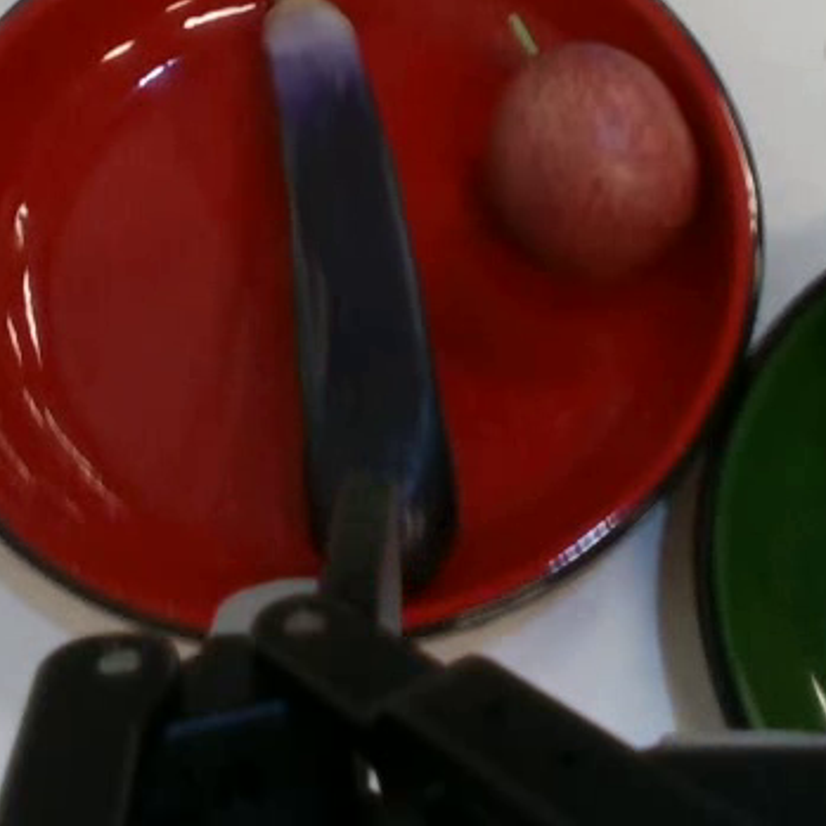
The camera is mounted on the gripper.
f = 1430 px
Q1. Suppose the photo fades out column by column, beginning on the right. Is the red plate at (93,282) gone before the middle of the picture?
A) no
B) yes
A1. A

Q2. If rows were numbered upward starting from the bottom edge, which of the eggplant or the round fruit at (592,159) would be in a higher-numbered row?
A) the eggplant
B) the round fruit
A2. B

Q3. A person faces the camera. To push the eggplant toward the round fruit at (592,159), which way should they slide it, their left or right?
A) left
B) right
A3. A

Q4. Suppose someone pokes the red plate at (93,282) so it slides left in the picture; does it go away from the centre or toward the centre of the frame?
A) away from the centre
B) toward the centre
A4. A

Q5. If the eggplant is struck on the side facing toward the round fruit at (592,159), which way does it get knocked from the camera's view, left or right?
A) left
B) right
A5. A

